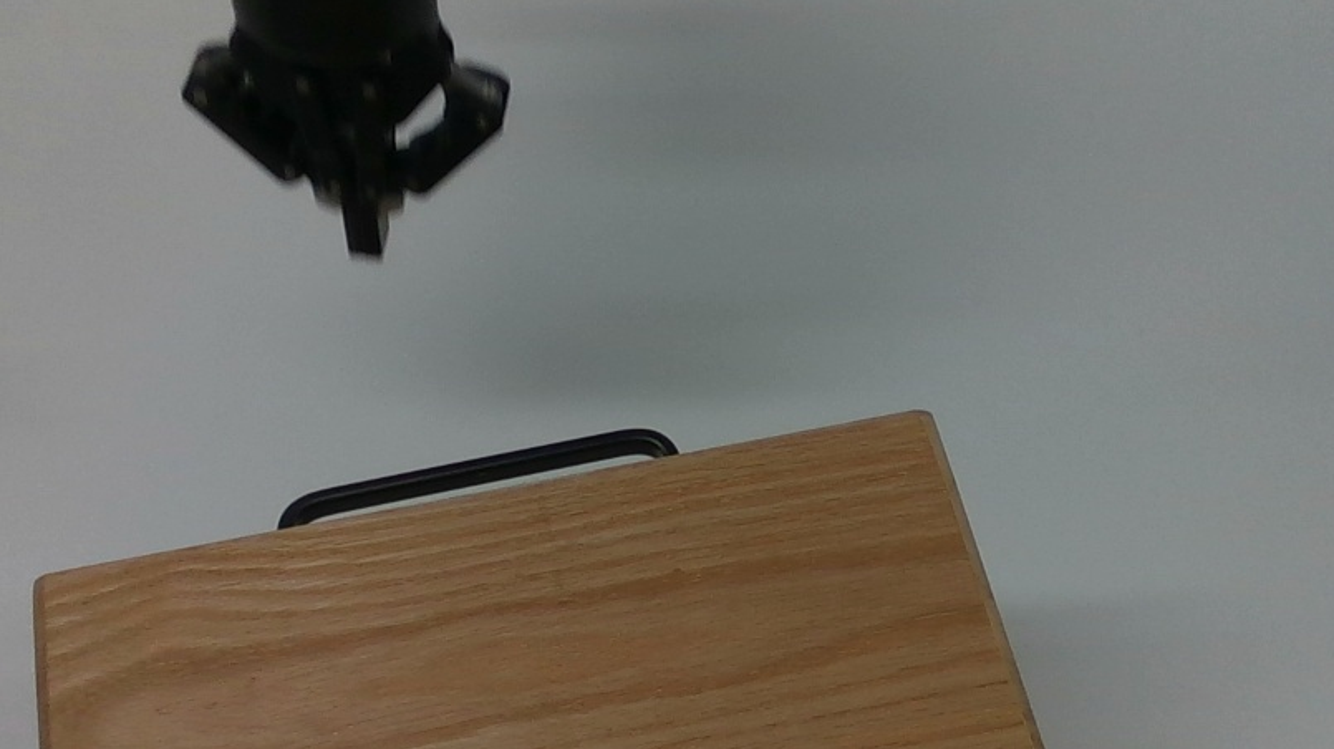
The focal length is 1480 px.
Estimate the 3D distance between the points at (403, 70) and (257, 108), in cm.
7.2
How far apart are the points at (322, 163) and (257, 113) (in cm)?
3.1
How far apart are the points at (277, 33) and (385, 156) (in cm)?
8.3
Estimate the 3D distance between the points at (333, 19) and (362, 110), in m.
0.058
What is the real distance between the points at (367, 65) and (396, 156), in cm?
5.6
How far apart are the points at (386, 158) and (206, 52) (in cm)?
8.0
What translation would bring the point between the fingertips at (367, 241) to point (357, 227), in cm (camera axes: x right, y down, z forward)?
-0.1, -0.3, -1.9
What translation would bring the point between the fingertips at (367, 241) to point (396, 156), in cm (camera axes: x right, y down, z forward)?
2.0, -2.9, -4.3
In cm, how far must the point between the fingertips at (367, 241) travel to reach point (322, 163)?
5.8
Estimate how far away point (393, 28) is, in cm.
52.6
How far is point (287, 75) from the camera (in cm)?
55.8
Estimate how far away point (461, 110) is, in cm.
58.1
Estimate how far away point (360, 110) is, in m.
0.566
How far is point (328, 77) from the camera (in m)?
0.565
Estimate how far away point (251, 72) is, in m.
0.567
